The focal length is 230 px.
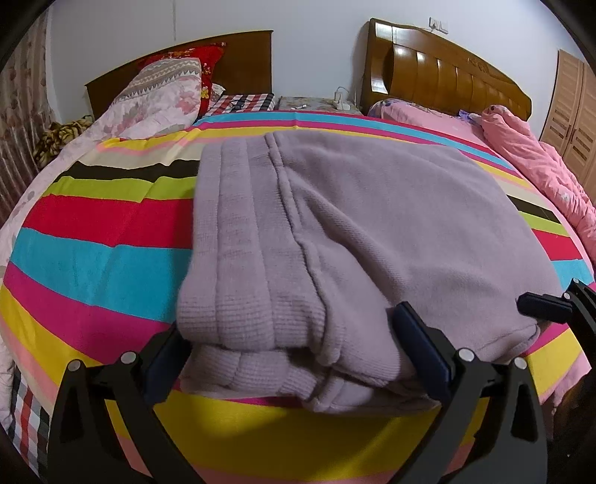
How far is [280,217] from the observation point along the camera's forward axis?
11.3cm

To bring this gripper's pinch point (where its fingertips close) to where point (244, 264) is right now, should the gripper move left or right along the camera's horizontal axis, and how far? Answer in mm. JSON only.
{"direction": "left", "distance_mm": 22}

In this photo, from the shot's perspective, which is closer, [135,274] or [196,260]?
[196,260]

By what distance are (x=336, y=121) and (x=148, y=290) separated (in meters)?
0.416

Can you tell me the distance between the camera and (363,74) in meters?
1.185

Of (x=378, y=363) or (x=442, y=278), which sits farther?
(x=442, y=278)

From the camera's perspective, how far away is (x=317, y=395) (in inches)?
3.08

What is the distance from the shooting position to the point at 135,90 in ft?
2.593

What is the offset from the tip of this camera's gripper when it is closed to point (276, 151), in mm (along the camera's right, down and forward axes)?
(-14, -97, 14)

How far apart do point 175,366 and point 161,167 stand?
27.4 cm

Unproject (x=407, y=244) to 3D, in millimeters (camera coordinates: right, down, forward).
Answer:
(62, 0, 119)

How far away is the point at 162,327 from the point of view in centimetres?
12.3

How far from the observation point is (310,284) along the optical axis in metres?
0.089

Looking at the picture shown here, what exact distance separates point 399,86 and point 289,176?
4.905 feet

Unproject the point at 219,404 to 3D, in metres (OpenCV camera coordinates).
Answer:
(-0.041, 0.086, 0.096)

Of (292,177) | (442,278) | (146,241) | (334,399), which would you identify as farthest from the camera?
(146,241)

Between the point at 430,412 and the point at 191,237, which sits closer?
the point at 430,412

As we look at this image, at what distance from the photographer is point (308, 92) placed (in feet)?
4.221

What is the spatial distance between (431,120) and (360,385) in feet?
4.101

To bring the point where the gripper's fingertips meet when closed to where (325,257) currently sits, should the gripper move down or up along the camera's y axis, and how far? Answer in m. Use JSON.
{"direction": "up", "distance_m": 0.029}

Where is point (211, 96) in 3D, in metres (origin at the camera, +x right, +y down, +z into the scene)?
(-0.496, -0.850, 1.063)

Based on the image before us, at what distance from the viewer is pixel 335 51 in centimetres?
106.7

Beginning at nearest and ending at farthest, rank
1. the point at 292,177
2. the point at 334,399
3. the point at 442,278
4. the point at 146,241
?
the point at 334,399 → the point at 442,278 → the point at 292,177 → the point at 146,241

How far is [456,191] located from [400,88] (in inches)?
56.29

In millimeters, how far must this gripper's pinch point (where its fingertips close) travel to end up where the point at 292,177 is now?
74

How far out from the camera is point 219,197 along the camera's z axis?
11.9cm
